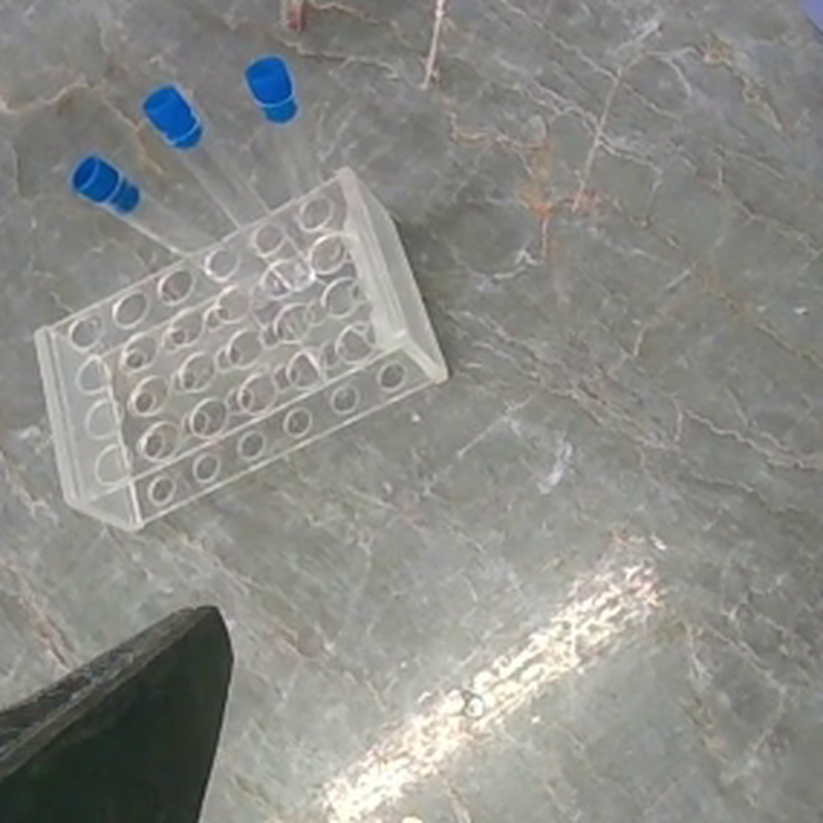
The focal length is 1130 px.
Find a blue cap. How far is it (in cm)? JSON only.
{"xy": [270, 85], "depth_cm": 34.7}
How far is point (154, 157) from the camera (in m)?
0.467
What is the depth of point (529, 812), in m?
0.337
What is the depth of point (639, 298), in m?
0.381
